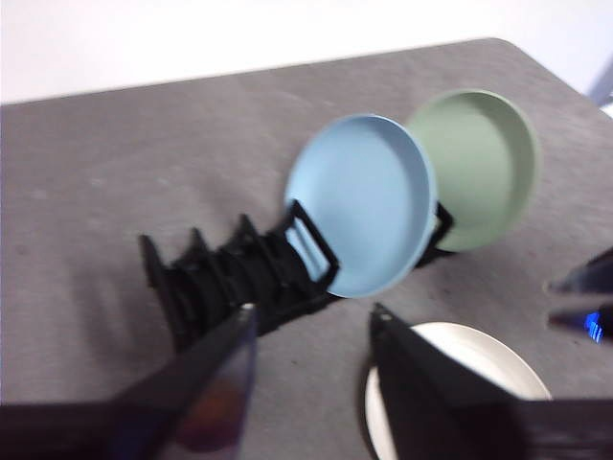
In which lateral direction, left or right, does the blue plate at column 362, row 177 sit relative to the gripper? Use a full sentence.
The blue plate at column 362, row 177 lies to the gripper's right.
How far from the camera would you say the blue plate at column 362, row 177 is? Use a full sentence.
In this image, the depth of the blue plate at column 362, row 177 is roughly 50.3 centimeters.
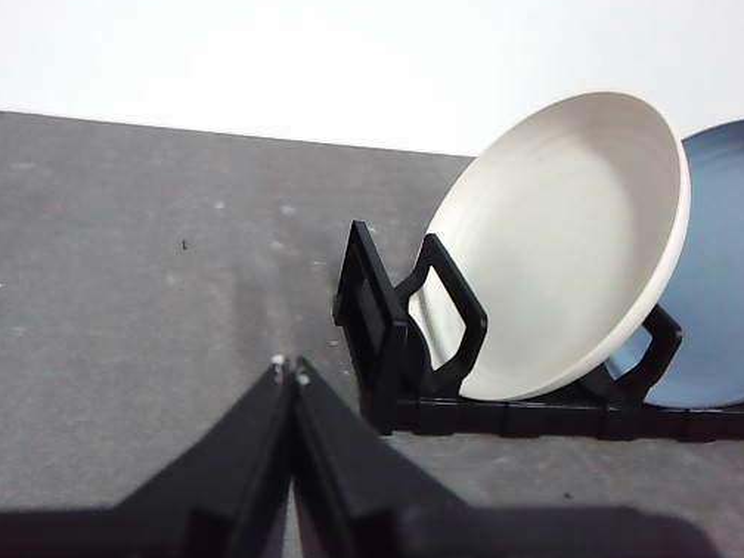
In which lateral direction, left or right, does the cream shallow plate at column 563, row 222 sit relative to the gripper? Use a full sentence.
The cream shallow plate at column 563, row 222 lies to the gripper's right.
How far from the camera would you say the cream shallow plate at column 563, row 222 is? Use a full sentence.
In this image, the depth of the cream shallow plate at column 563, row 222 is roughly 42.6 centimeters.
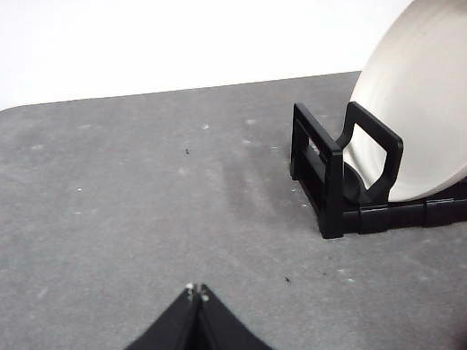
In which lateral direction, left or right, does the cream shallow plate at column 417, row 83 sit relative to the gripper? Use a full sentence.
The cream shallow plate at column 417, row 83 lies to the gripper's right.
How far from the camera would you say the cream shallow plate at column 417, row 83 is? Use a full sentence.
In this image, the depth of the cream shallow plate at column 417, row 83 is roughly 38.6 centimeters.
